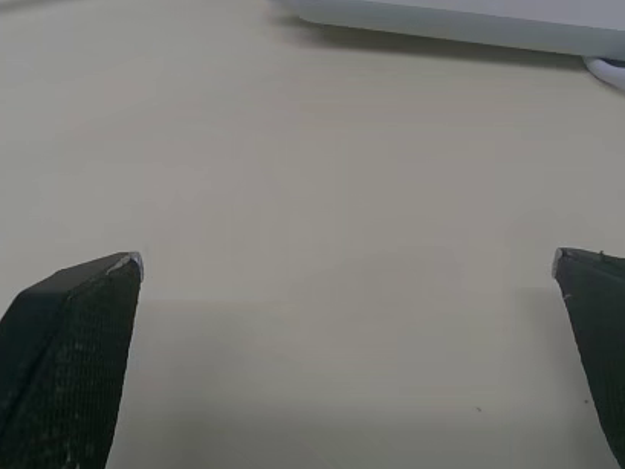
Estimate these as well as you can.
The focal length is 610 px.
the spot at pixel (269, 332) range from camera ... 12 centimeters
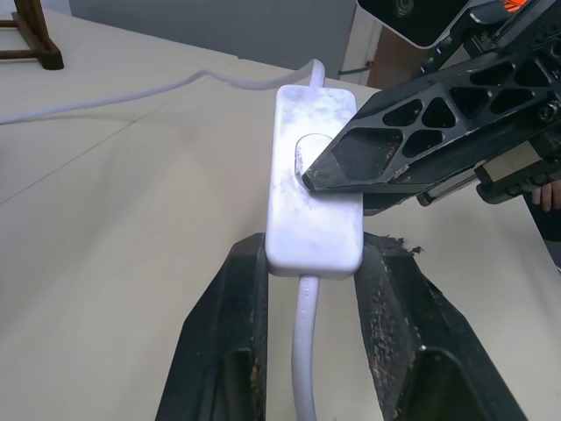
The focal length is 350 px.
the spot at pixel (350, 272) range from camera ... 8 centimeters
